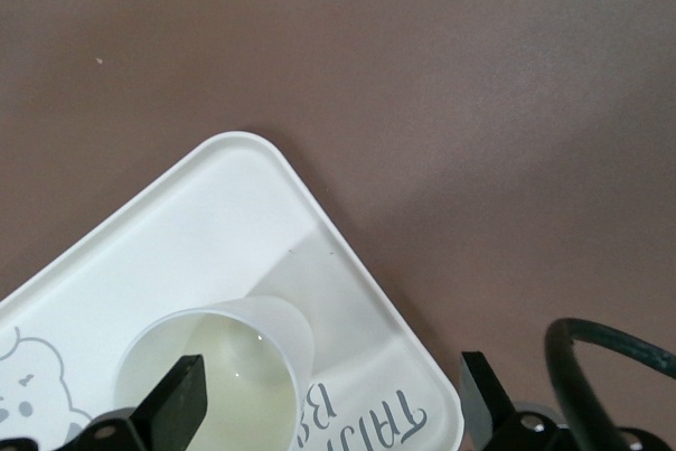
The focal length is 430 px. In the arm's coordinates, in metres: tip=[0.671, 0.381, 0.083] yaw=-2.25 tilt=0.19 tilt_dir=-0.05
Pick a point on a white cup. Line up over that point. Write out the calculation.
White cup: pixel (250, 362)
Going straight down, the gripper lands at: (357, 312)
Gap right in the picture ≈ -0.061 m
Gap up in the picture ≈ -0.028 m
Picture right, in the arm's axes = (cos(yaw), sin(yaw)) = (cos(-2.25), sin(-2.25)) = (-0.628, -0.778)
Picture up, in the arm's axes = (-sin(yaw), cos(yaw)) = (0.778, -0.628)
Move = gap right × picture right + gap up × picture up = -0.061 × (-0.628, -0.778) + (-0.028) × (0.778, -0.628) = (0.017, 0.065) m
Goal = tip + move = (0.671, 0.381) + (0.017, 0.065) = (0.688, 0.446) m
Length of the move = √(0.017² + 0.065²) = 0.067 m
Lined up to begin with (within 0.02 m)? 0.067 ≥ 0.02, so no
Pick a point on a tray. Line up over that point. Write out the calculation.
Tray: pixel (227, 227)
Going straight down, the gripper lands at: (357, 312)
Gap right in the picture ≈ -0.075 m
Gap up in the picture ≈ 0.050 m
Picture right, in the arm's axes = (cos(yaw), sin(yaw)) = (cos(-2.25), sin(-2.25)) = (-0.628, -0.778)
Picture up, in the arm's axes = (-sin(yaw), cos(yaw)) = (0.778, -0.628)
Move = gap right × picture right + gap up × picture up = -0.075 × (-0.628, -0.778) + 0.050 × (0.778, -0.628) = (0.086, 0.027) m
Goal = tip + move = (0.671, 0.381) + (0.086, 0.027) = (0.757, 0.408) m
Length of the move = √(0.086² + 0.027²) = 0.090 m
Lined up to begin with (within 0.02 m)? 0.090 ≥ 0.02, so no
